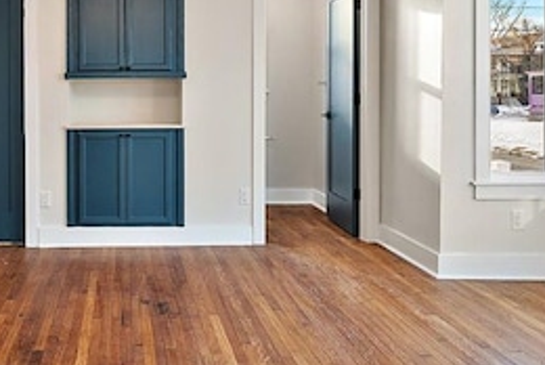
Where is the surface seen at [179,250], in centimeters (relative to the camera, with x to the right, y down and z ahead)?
(-75, 52, 486)

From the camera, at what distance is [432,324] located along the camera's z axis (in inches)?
144

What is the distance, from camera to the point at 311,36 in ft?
22.2

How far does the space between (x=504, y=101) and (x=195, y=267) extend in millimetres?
2315

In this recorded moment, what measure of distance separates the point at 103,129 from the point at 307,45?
2889 millimetres

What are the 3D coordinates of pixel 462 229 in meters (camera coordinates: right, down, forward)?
(1.16, 0.27, 4.51)

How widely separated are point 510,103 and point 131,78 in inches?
104

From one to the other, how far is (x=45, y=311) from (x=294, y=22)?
439 cm

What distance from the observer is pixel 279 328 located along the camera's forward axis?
11.2 feet

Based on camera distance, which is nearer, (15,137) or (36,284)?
(36,284)

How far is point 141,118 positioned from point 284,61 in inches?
88.1

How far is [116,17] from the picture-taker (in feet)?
15.2

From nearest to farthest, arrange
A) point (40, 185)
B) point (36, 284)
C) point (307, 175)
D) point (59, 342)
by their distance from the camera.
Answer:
point (59, 342) < point (36, 284) < point (40, 185) < point (307, 175)

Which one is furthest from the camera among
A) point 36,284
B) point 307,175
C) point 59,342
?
point 307,175

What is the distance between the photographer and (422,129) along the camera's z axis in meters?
4.66

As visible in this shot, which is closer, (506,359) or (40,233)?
(506,359)

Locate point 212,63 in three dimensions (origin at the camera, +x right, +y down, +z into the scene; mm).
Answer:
(-485, -949, 4886)

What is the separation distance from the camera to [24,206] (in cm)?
474

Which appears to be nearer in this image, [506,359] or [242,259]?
[506,359]

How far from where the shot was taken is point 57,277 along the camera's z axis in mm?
3985

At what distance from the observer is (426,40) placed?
4.54 meters

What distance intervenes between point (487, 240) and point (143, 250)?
2350 millimetres

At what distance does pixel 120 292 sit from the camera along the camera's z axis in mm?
3781
